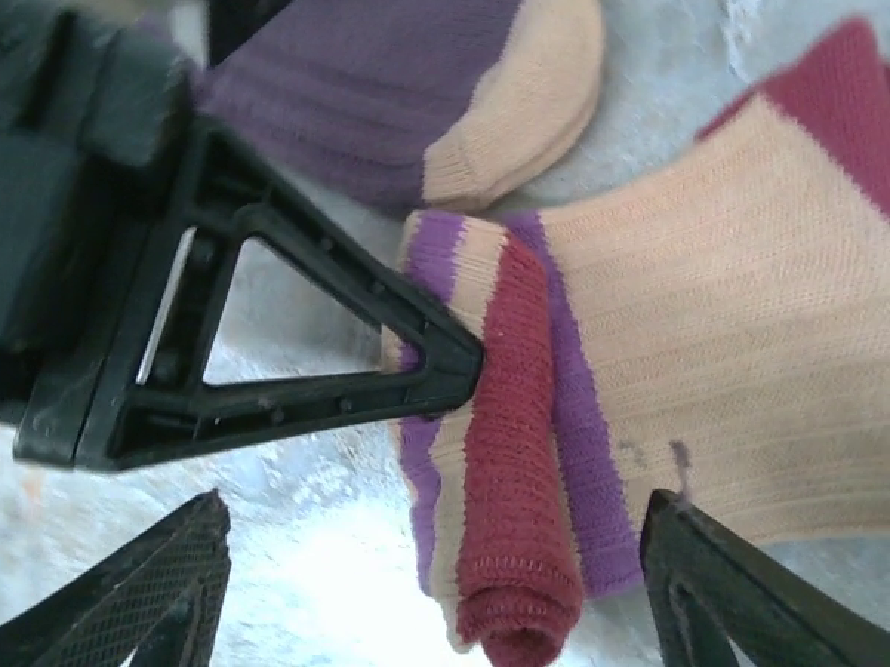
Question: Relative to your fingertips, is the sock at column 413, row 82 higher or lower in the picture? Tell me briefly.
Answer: In the picture, the sock at column 413, row 82 appears higher than the fingertips.

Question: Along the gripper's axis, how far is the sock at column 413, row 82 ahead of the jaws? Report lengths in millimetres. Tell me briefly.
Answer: Around 117 millimeters to go.

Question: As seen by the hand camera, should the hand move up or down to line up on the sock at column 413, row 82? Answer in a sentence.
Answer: Camera frame says up.

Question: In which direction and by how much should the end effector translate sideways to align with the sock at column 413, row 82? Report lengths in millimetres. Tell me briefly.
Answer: Should be 6 millimeters to the left.

